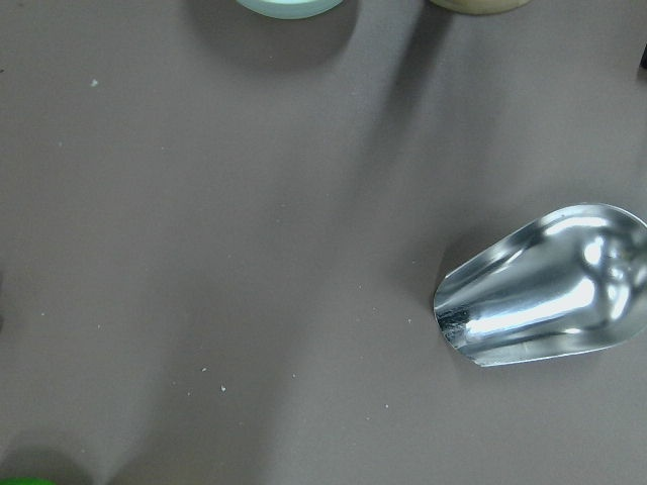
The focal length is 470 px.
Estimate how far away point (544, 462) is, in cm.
33.4
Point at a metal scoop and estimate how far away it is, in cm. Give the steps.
Pixel: (558, 290)
Endpoints: (533, 221), (553, 357)
Size in the image = sqrt((553 - 533)^2 + (357 - 221)^2) = 137 px
Actual size: about 9.6 cm
Depth = focal length * actual size / size in the image = 470 * 9.6 / 137 = 32.9 cm
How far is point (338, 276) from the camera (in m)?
0.343
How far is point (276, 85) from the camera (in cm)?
35.5
